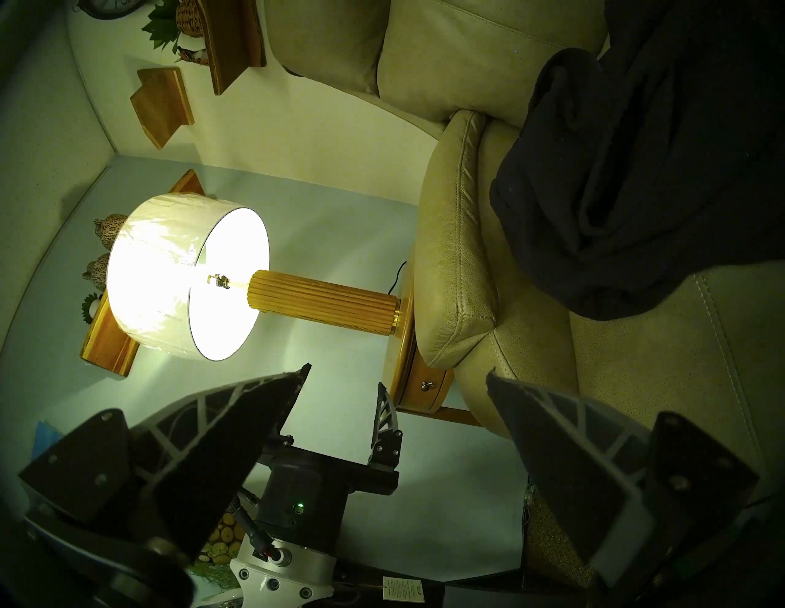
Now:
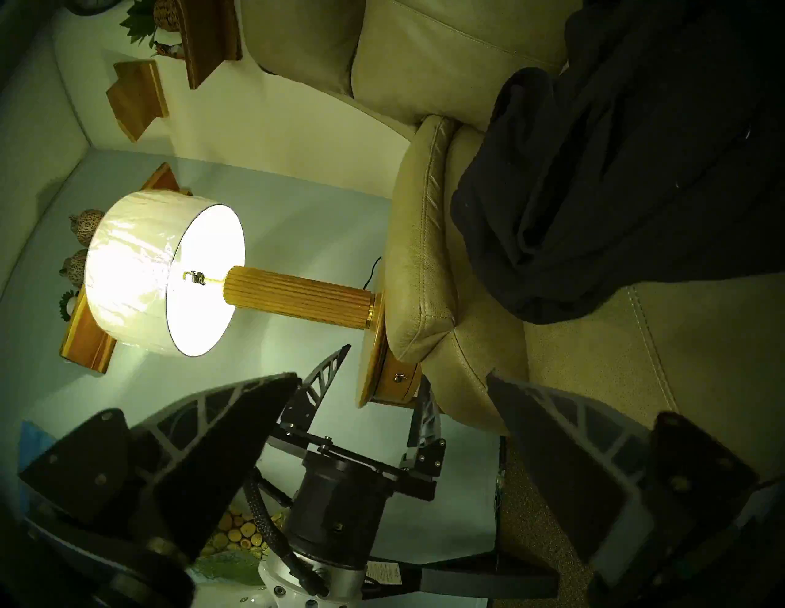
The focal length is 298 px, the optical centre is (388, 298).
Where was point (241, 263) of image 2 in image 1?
[265, 266]
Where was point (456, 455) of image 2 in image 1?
[481, 468]
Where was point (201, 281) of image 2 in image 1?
[225, 285]
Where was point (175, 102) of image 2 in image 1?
[200, 109]
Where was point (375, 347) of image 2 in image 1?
[402, 353]
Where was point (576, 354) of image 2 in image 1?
[636, 356]
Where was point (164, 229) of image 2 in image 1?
[188, 230]
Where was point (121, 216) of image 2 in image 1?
[145, 218]
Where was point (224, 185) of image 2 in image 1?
[249, 192]
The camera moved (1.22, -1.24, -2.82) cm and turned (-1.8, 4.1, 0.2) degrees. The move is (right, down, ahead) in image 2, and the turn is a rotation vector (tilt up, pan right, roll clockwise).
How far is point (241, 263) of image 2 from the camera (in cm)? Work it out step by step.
In image 1: (265, 266)
Lens distortion: small
With the camera's turn undone = (265, 266) rotated by (1.8, -4.1, -0.2) degrees = (239, 256)
Shift in y = 256 - 263 = -7 px, too small to triangulate
Depth ≈ 101.8 cm
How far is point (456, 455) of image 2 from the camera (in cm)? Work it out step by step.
In image 1: (481, 468)
Lens distortion: too large to triangulate
Depth ≈ 110.4 cm
